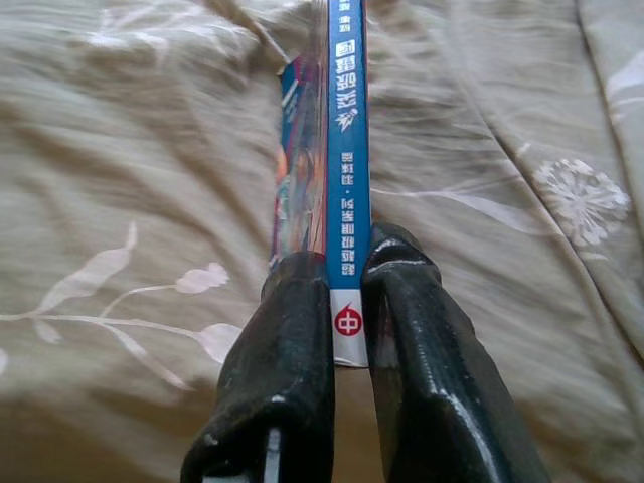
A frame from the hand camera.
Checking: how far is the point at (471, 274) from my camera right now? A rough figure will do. About 24 centimetres.
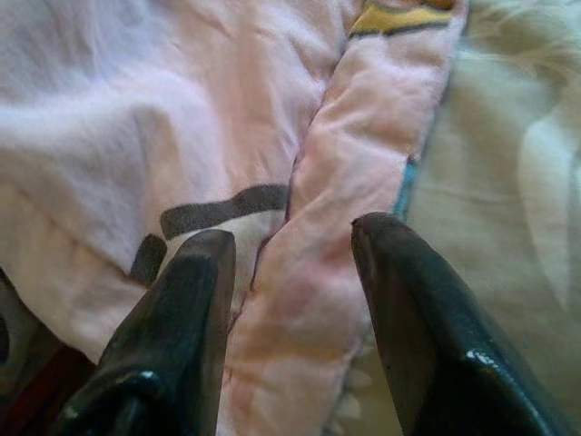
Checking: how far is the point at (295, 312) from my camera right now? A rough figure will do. About 12 centimetres.
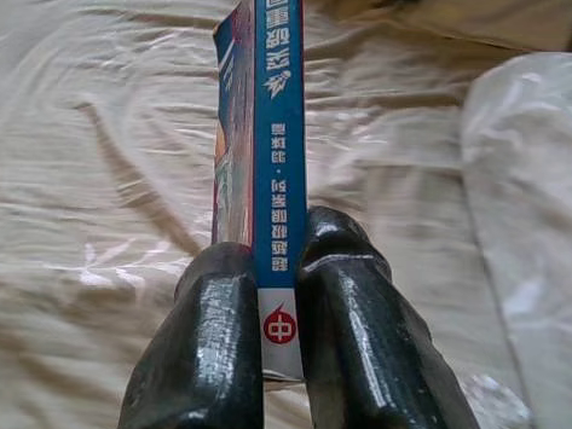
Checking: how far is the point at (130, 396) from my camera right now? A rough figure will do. About 6 centimetres.
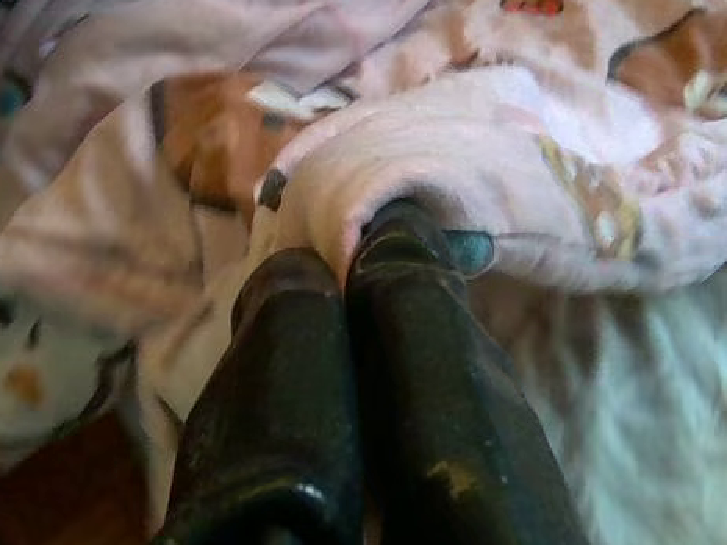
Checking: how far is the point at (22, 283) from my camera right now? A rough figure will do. About 38 centimetres.
